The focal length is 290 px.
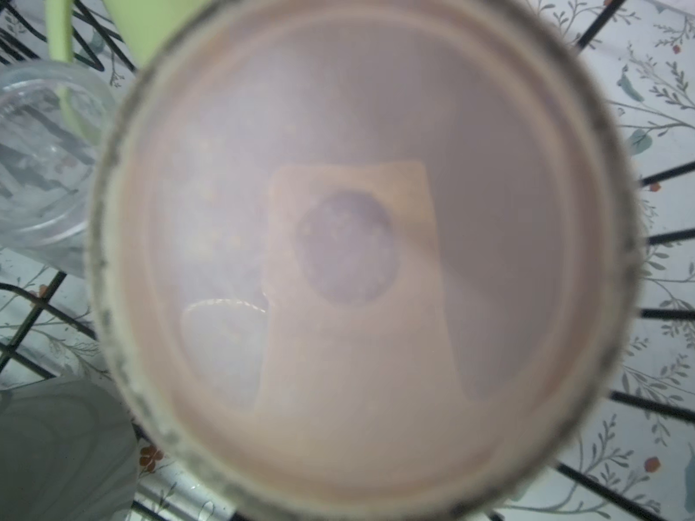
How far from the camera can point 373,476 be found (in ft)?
0.208

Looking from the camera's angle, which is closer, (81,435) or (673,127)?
(81,435)

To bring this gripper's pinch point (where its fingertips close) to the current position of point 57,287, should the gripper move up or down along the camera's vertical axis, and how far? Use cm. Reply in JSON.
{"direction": "up", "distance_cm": 3.3}

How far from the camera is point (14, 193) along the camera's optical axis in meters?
0.083

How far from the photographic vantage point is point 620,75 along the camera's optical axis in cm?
23.3

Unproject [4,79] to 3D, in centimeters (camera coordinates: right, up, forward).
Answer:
(-10.7, 5.3, 8.5)

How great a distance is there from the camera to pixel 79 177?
0.291 feet

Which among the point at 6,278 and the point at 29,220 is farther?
the point at 6,278

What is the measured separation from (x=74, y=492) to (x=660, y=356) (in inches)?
12.10

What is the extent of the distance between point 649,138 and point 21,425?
381 mm

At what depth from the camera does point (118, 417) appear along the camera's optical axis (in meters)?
0.132

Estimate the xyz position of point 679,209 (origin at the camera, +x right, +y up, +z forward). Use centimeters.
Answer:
(22.8, 3.3, 21.1)

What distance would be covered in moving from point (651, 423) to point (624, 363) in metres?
0.032

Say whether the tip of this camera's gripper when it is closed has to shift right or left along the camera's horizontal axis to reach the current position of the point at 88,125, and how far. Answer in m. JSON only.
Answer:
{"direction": "left", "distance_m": 0.082}

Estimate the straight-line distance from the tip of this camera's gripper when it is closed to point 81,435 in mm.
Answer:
106

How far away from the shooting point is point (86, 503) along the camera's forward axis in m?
0.112

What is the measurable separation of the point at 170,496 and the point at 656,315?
30.7 cm

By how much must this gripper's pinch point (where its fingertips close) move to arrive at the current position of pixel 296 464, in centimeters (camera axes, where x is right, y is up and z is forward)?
(-0.5, 1.7, -4.7)

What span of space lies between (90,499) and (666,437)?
29.6 cm

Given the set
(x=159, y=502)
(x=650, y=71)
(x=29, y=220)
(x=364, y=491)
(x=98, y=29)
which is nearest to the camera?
(x=364, y=491)

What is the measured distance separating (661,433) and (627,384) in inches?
1.12

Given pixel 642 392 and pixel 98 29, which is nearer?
pixel 642 392

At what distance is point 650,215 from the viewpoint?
208mm

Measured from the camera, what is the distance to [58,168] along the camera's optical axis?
89mm

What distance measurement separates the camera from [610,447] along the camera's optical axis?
176mm

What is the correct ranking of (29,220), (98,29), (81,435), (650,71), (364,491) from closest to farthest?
(364,491) < (29,220) < (81,435) < (98,29) < (650,71)

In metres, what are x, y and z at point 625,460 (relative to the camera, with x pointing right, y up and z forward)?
(0.158, -0.106, 0.175)
